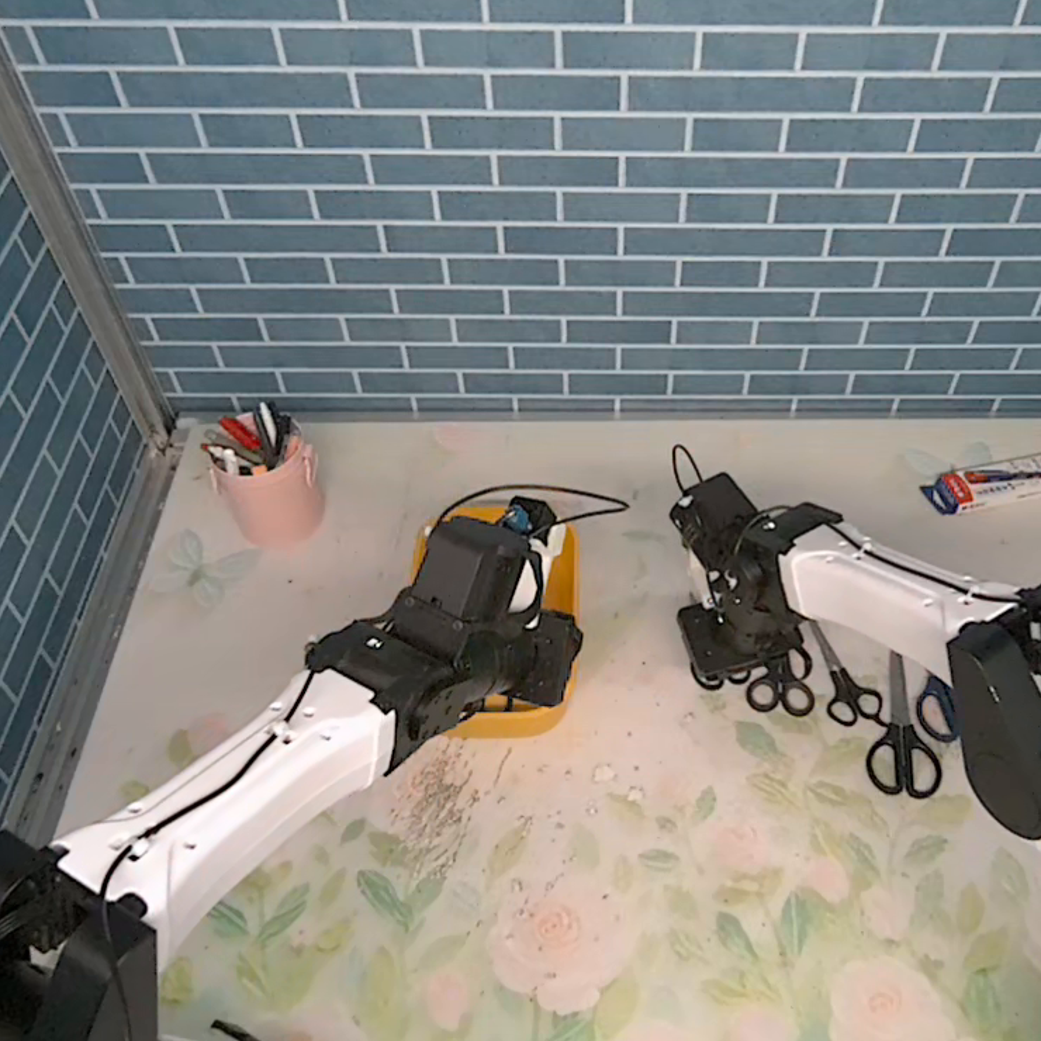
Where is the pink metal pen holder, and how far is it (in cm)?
(282, 508), 109.2 cm
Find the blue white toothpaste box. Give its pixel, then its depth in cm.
(1026, 476), 116.2 cm
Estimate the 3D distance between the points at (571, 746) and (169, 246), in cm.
66.7
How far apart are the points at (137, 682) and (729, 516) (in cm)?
61.2
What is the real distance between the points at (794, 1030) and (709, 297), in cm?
71.8
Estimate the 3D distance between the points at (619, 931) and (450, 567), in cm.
39.3
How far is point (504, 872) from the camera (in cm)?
89.3
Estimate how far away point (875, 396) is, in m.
1.254
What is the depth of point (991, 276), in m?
1.119
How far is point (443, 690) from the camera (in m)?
0.621
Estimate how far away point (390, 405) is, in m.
1.268
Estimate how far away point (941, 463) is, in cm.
120.0
